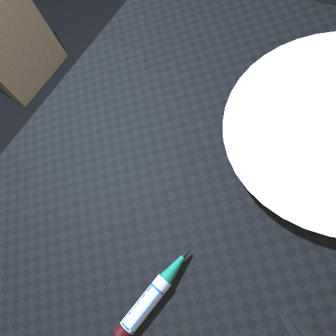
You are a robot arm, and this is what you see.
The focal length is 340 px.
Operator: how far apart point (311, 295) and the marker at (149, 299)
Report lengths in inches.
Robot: Best guess: 5.6 inches.
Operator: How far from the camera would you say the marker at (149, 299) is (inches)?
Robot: I'd say 12.2 inches.
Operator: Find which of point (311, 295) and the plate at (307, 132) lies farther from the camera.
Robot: I think the plate at (307, 132).
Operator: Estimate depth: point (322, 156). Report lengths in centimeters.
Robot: It's 34.5 centimeters away.
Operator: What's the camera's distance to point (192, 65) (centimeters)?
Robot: Depth: 43.1 centimeters.
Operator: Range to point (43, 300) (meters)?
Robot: Close to 0.343 meters.
